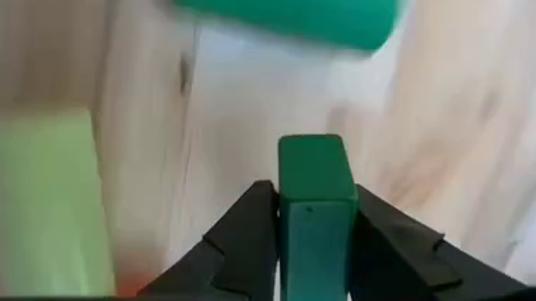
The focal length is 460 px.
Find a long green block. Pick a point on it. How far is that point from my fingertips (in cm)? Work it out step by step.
Where the fingertips would meet: pixel (310, 200), depth ≈ 10.9 cm
Long green block: pixel (319, 196), depth ≈ 8.3 cm
Forward = object depth - fingertip depth = 8.3 - 10.9 = -2.6 cm
Right of the fingertips ≈ -0.1 cm
Down from the fingertips ≈ -0.5 cm
Distance = √(forward² + right² + down²) = √((-2.6)² + (-0.1)² + (-0.5)²) = 2.6 cm
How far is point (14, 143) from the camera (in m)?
0.110
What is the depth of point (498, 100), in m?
0.177
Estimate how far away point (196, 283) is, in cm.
6.1
